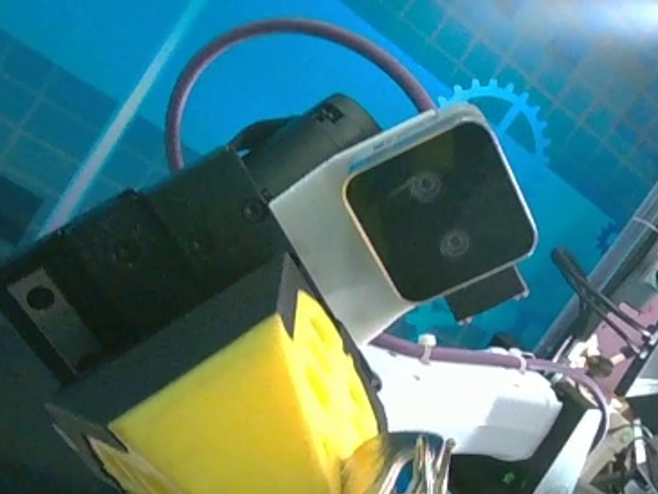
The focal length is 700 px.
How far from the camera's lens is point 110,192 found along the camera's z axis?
0.675 meters

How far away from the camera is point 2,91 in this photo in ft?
2.082

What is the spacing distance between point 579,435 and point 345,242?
0.309m

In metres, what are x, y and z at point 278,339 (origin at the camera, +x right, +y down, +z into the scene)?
(-0.009, 0.017, 0.127)

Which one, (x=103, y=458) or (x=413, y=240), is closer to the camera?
(x=103, y=458)

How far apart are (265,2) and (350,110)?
16.72 inches

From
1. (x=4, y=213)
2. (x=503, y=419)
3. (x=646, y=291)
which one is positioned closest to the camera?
(x=503, y=419)

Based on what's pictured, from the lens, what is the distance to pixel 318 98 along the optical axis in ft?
2.233

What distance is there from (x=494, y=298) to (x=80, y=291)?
111 millimetres

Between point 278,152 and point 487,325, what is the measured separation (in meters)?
0.590

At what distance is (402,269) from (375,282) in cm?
1.3

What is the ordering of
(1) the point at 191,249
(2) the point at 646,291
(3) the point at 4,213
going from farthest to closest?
(2) the point at 646,291 > (3) the point at 4,213 > (1) the point at 191,249

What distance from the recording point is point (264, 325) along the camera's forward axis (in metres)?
0.129

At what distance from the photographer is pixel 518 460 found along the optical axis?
0.445 metres

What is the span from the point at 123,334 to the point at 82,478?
649 mm

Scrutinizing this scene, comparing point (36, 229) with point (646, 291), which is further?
point (646, 291)

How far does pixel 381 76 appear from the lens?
2.252 feet

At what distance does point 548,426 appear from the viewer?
0.436 meters

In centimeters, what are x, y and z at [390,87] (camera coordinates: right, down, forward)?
(6.1, -15.5, 69.0)

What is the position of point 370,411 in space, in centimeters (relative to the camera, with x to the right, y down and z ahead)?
(1.0, 3.9, 16.4)

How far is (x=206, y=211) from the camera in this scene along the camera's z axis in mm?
174

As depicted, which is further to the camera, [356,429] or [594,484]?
[594,484]

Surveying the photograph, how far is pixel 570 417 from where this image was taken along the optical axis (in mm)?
431
